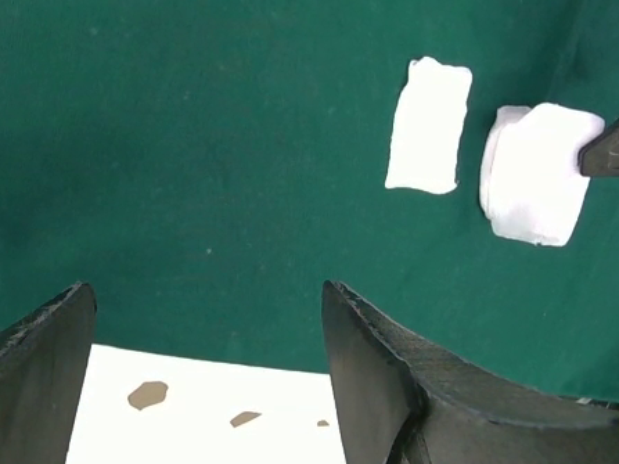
the small white gauze square at (x=431, y=108) left/right of gripper ... right
the small white gauze square at (x=431, y=108) distance along gripper axis (centimetres) ... 14.5
